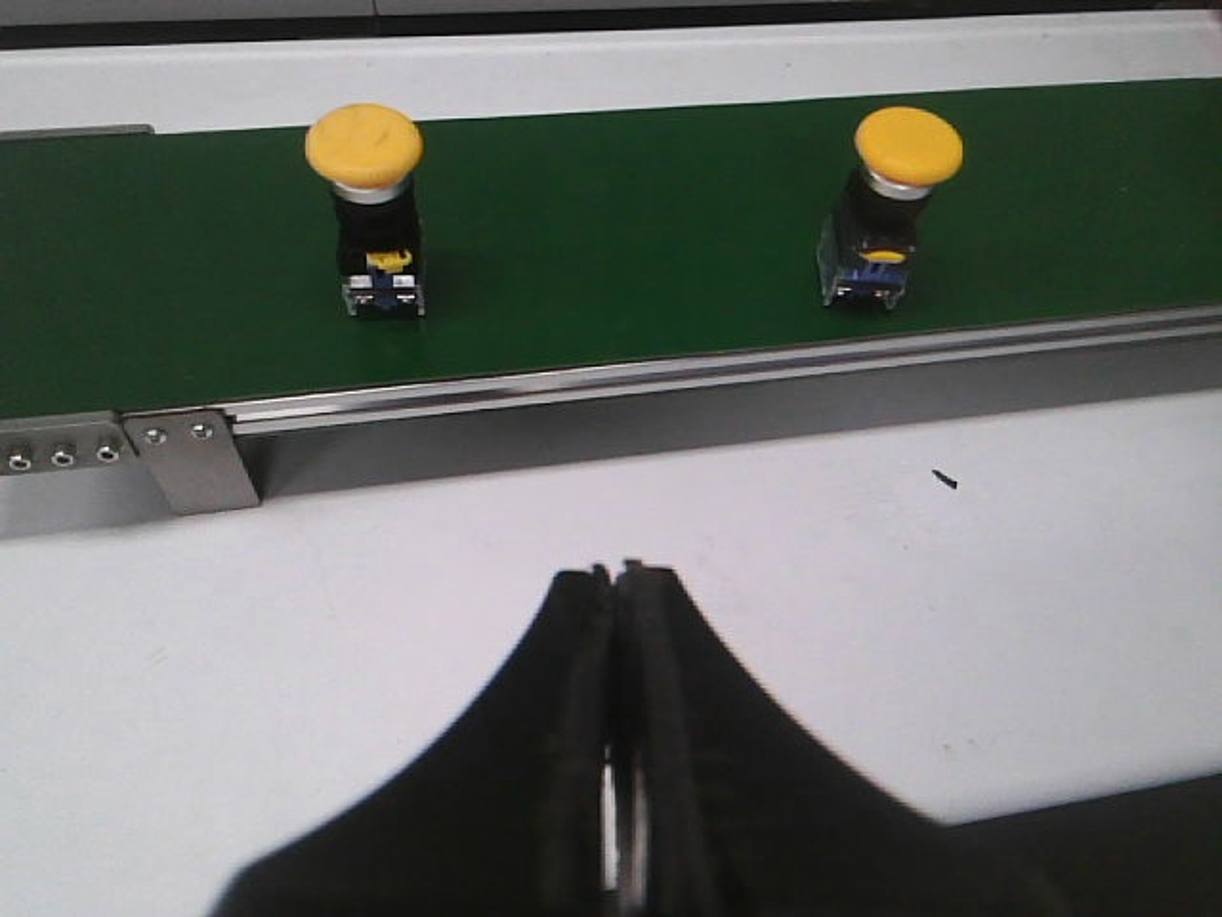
What's the minimum gripper opening that fits around the yellow button at (363, 144) in inches?
Answer: roughly 1.5 in
In this picture, how far from the camera is the yellow button at (363, 144) in inches?
Answer: roughly 12.3 in
